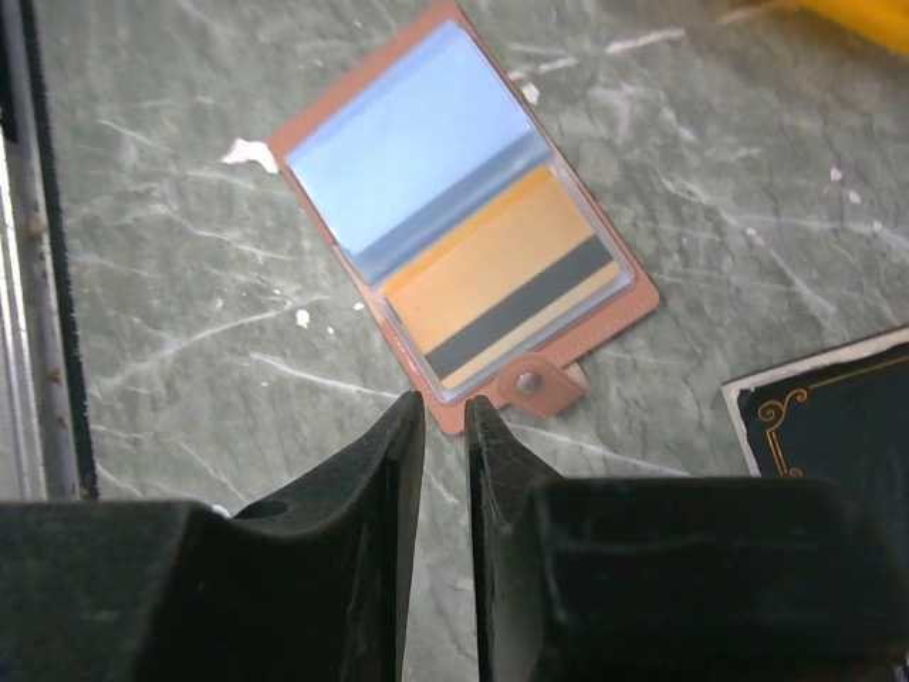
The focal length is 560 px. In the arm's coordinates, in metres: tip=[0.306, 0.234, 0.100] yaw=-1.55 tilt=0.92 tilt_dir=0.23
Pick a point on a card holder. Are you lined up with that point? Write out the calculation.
Card holder: pixel (485, 259)
Where the gripper would land if lowered straight down: (507, 380)
Offset right in the image ≈ -0.010 m
Offset up in the image ≈ 0.049 m
Image right, in the arm's axes = (cos(yaw), sin(yaw)) = (cos(-1.55), sin(-1.55)) = (0.021, -1.000)
Image up, in the arm's axes = (-sin(yaw), cos(yaw)) = (1.000, 0.021)
Move = offset right × image right + offset up × image up = -0.010 × (0.021, -1.000) + 0.049 × (1.000, 0.021) = (0.049, 0.011) m
New position = tip + move = (0.306, 0.234) + (0.049, 0.011) = (0.355, 0.245) m
Length of the move = √(0.049² + 0.011²) = 0.050 m
Lined up (within 0.02 m)? 0.050 ≥ 0.02, so no
